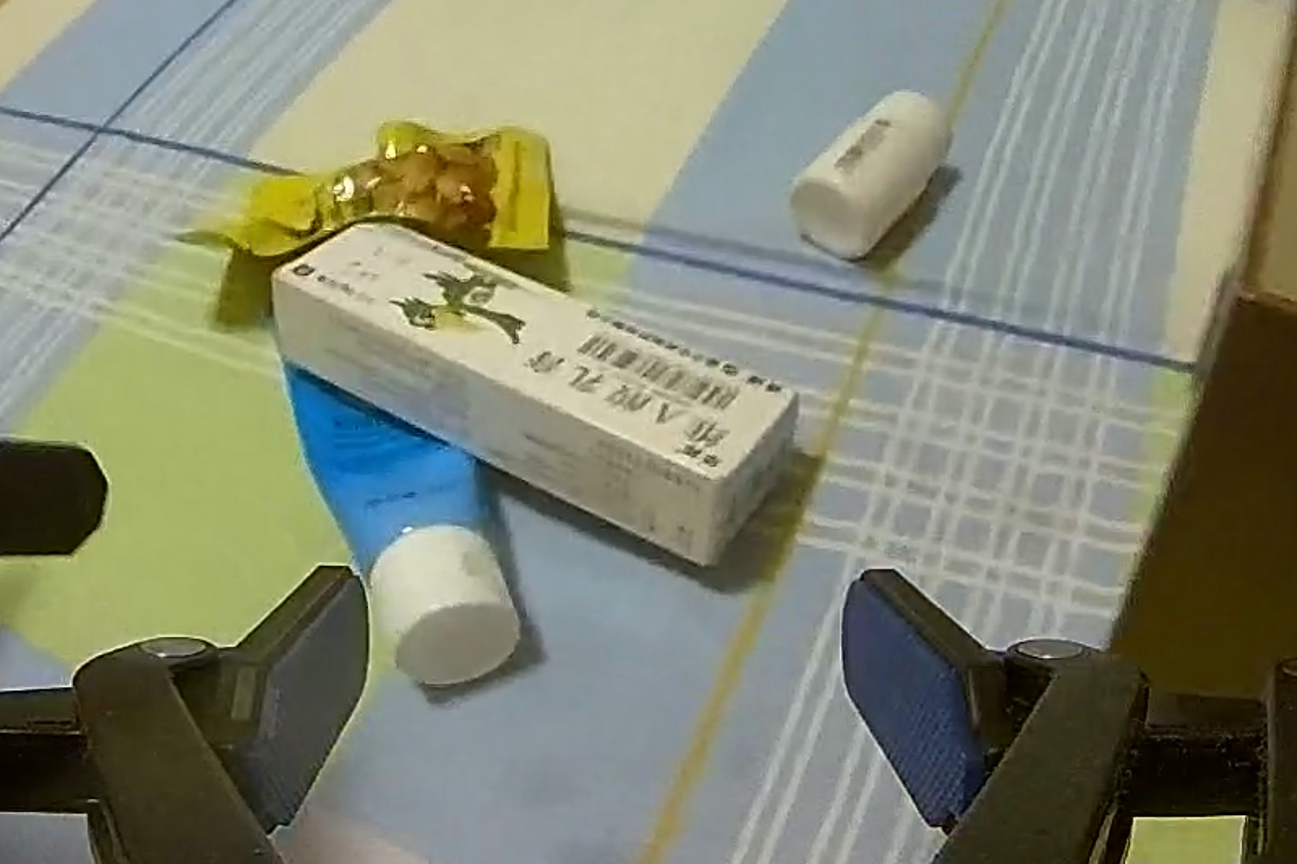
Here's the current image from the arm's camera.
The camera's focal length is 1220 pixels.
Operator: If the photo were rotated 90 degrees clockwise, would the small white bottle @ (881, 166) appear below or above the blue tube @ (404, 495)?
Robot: below
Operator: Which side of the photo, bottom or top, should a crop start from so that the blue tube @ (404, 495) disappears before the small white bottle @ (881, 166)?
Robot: bottom
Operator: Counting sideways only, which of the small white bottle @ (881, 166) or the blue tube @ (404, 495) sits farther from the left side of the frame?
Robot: the small white bottle
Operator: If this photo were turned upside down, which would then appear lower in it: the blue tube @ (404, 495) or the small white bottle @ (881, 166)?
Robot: the small white bottle
